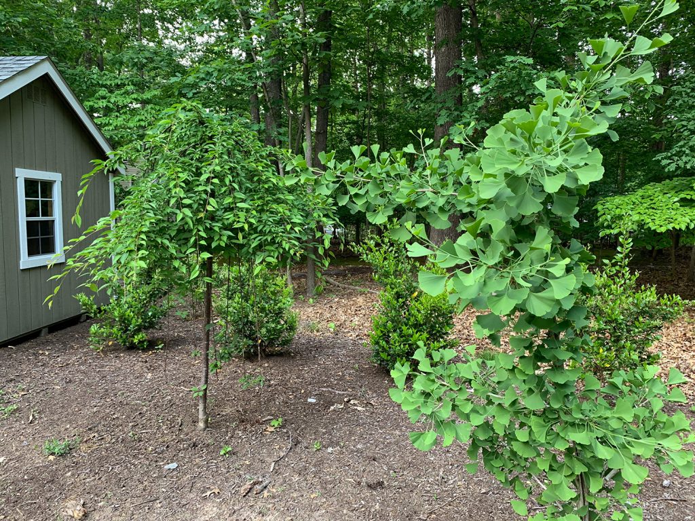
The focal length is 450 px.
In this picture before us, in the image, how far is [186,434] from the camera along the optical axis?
3438 millimetres

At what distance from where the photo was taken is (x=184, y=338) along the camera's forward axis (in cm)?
611

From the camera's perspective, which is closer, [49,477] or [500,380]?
[500,380]

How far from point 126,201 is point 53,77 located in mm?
4893

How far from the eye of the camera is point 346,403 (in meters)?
4.02

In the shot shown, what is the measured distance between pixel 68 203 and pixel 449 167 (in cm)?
706

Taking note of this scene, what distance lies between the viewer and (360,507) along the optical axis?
2.60 m

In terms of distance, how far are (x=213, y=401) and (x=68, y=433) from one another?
1.10 m

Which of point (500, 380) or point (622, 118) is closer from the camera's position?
point (500, 380)

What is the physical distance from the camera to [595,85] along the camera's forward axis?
4.22 ft

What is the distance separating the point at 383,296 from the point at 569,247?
3203 mm

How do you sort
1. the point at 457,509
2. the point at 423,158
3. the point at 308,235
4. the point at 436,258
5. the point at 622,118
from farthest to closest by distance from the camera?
the point at 622,118
the point at 308,235
the point at 457,509
the point at 423,158
the point at 436,258

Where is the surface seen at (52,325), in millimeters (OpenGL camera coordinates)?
(-4273, -939, -6555)

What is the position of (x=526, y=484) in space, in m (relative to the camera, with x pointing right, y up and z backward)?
(0.94, -1.18, -2.39)

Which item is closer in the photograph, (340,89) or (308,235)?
(308,235)

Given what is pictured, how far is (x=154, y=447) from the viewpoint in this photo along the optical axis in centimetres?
327

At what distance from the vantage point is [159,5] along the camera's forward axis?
8.70 metres

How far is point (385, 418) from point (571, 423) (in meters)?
2.51

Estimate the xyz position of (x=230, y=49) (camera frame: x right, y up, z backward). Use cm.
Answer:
(-235, 424, -908)

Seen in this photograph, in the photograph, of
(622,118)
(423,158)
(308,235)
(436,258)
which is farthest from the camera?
(622,118)

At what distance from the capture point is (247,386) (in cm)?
394

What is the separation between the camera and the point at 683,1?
6.73 m

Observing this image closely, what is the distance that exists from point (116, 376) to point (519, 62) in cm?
621
